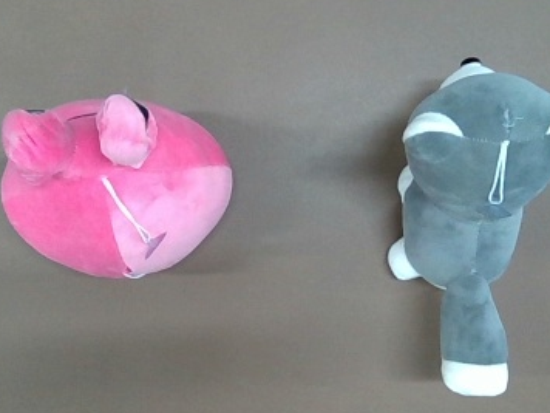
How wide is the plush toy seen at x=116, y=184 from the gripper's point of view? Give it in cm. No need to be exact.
I'd put it at 18 centimeters.
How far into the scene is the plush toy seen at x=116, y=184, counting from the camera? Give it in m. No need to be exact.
About 0.42 meters.
